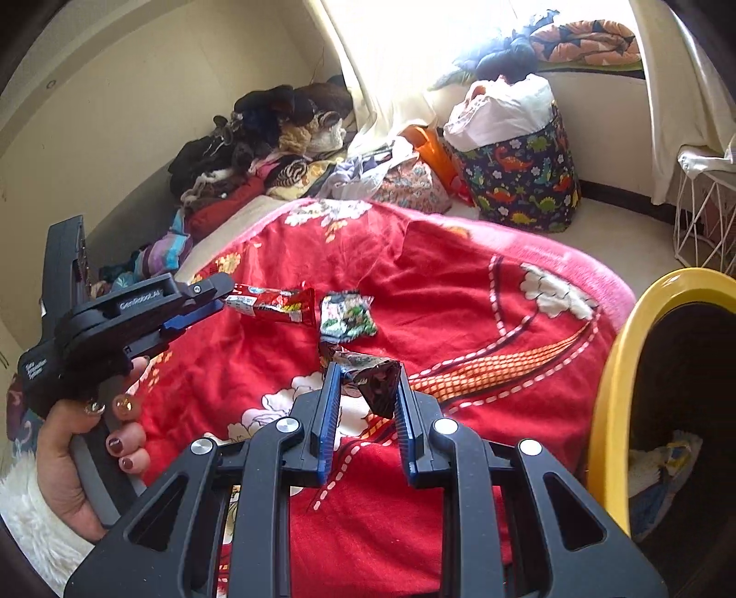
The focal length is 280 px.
As far as I can tell, the spot at pixel column 493, row 198 is 105 centimetres from the camera.
The straight-line distance between the spot at pixel column 127, row 248 and the spot at pixel column 564, row 375 is 240 centimetres.
Of the two, the spot at pixel column 208, row 191 and the spot at pixel column 464, row 127, the one nearest the camera is the spot at pixel column 464, row 127.
Of the spot at pixel column 127, row 248 and the spot at pixel column 564, row 375, the one farther from the camera is the spot at pixel column 127, row 248.
Seen from the camera, the spot at pixel column 372, row 99 lies at a depth of 132 centimetres.
